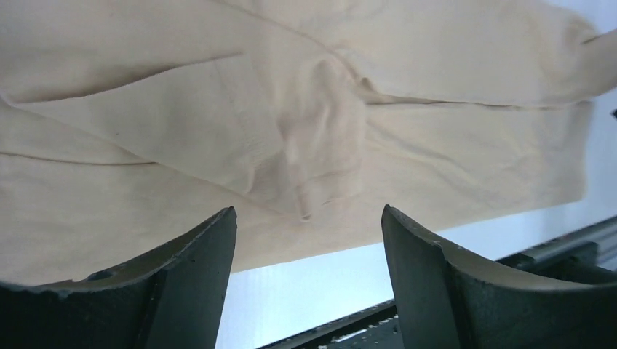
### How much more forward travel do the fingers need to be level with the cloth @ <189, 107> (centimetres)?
7.3 centimetres.

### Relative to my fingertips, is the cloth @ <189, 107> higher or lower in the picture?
Higher.

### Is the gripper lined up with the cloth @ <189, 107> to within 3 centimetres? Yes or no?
No.

